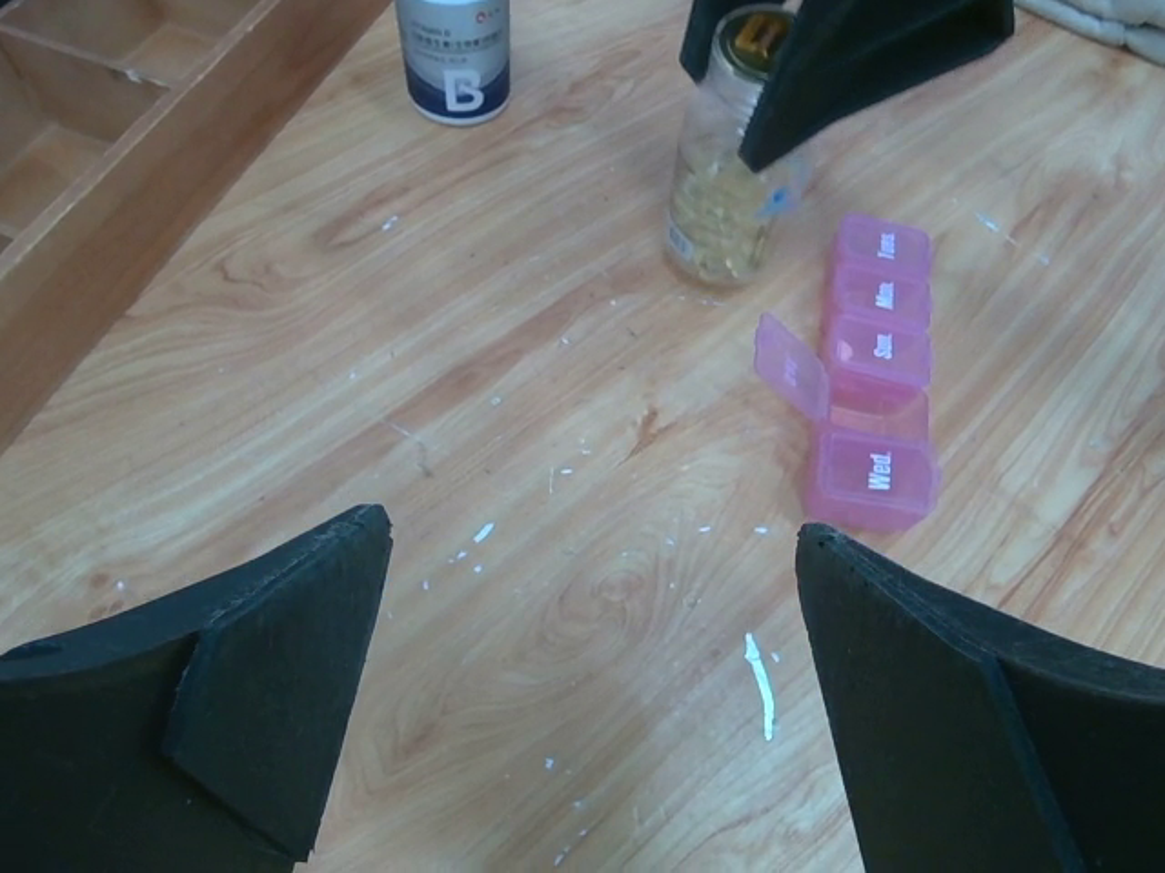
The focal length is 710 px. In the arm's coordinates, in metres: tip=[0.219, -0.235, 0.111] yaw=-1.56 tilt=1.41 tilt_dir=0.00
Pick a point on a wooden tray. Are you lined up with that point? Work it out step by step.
Wooden tray: pixel (139, 104)
Spot straight below the gripper: (569, 651)
Gap right in the image ≈ -0.186 m
Gap up in the image ≈ 0.199 m
Image right, in the arm's axes = (cos(yaw), sin(yaw)) = (cos(-1.56), sin(-1.56)) = (0.011, -1.000)
Image up, in the arm's axes = (-sin(yaw), cos(yaw)) = (1.000, 0.011)
Move = gap right × image right + gap up × image up = -0.186 × (0.011, -1.000) + 0.199 × (1.000, 0.011) = (0.197, 0.188) m
Target = tip + move = (0.219, -0.235) + (0.197, 0.188) = (0.416, -0.047) m
Length of the move = √(0.197² + 0.188²) = 0.272 m
Lined up (within 0.02 m)? 0.272 ≥ 0.02, so no
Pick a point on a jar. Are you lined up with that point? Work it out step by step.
Jar: pixel (725, 208)
Spot straight below the gripper: (569, 651)
Gap right in the image ≈ 0.051 m
Gap up in the image ≈ 0.157 m
Image right, in the arm's axes = (cos(yaw), sin(yaw)) = (cos(-1.56), sin(-1.56)) = (0.011, -1.000)
Image up, in the arm's axes = (-sin(yaw), cos(yaw)) = (1.000, 0.011)
Move = gap right × image right + gap up × image up = 0.051 × (0.011, -1.000) + 0.157 × (1.000, 0.011) = (0.158, -0.049) m
Target = tip + move = (0.219, -0.235) + (0.158, -0.049) = (0.377, -0.284) m
Length of the move = √(0.158² + (-0.049)²) = 0.165 m
Lined up (within 0.02 m)? 0.165 ≥ 0.02, so no
